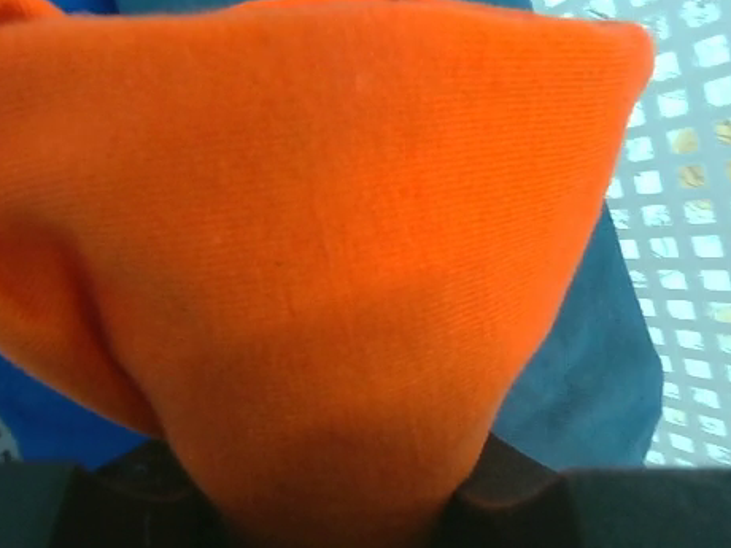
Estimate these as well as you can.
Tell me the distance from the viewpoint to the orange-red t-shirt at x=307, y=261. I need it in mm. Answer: 60 mm
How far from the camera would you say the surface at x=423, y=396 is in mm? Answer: 67 mm
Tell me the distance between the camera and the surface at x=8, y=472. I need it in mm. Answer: 32 mm
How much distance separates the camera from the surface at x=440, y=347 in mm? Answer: 66 mm
